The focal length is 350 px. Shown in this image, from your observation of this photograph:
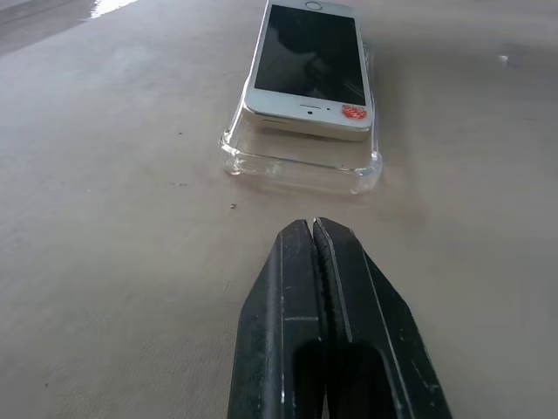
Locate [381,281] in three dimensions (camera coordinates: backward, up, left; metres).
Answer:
(-0.068, -0.014, -0.020)

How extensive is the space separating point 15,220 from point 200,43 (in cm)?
13.8

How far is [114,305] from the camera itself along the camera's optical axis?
9.1 centimetres

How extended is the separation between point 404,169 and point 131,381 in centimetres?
11.6

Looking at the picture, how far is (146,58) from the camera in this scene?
0.582ft

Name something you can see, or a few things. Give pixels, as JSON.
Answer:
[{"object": "clear plastic phone case", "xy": [296, 166]}]

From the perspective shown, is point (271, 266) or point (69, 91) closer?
point (271, 266)

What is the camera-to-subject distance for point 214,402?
77mm

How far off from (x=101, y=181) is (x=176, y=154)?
0.093ft

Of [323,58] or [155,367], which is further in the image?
[323,58]

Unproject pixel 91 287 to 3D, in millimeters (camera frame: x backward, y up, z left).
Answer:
(-93, -22, 52)

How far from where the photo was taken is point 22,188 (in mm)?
114

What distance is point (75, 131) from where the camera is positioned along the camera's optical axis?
0.446 feet

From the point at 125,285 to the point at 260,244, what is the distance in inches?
1.58

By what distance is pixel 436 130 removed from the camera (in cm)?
15.5

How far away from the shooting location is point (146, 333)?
87 millimetres

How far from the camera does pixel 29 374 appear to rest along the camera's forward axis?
0.078 metres

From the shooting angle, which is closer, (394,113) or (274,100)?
(274,100)
